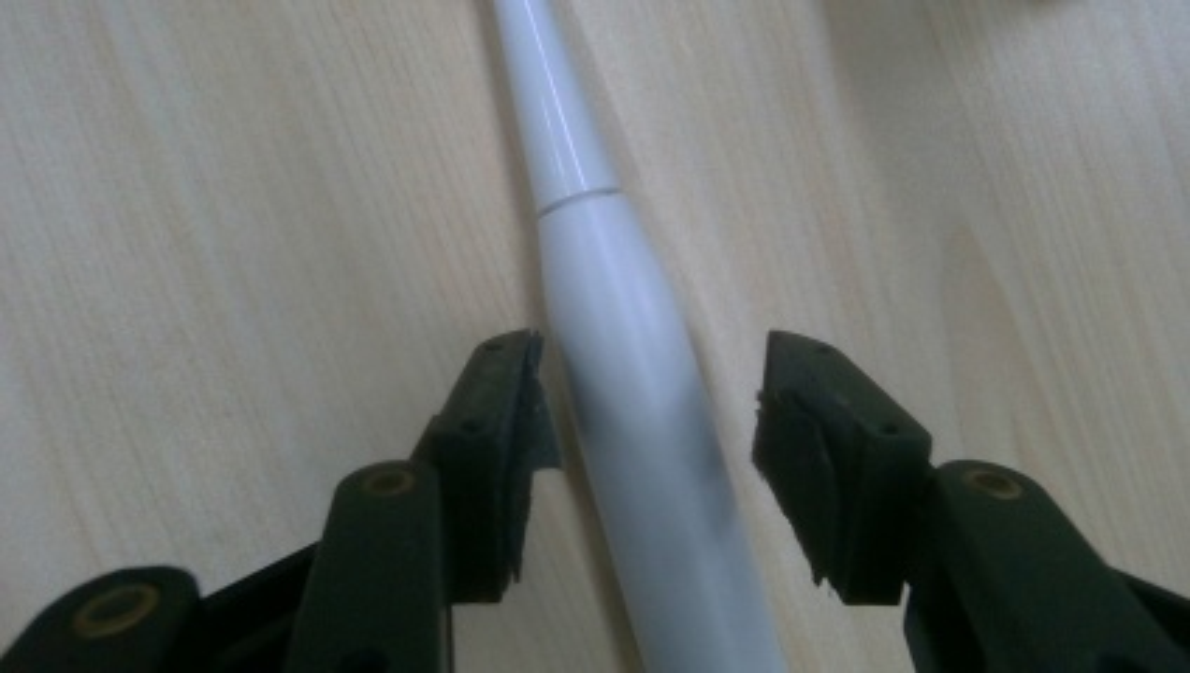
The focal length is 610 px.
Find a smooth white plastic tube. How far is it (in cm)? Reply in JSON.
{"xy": [646, 430], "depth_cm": 10.7}
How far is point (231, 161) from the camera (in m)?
0.116
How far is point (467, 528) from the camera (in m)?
0.069
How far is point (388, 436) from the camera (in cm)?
12.3
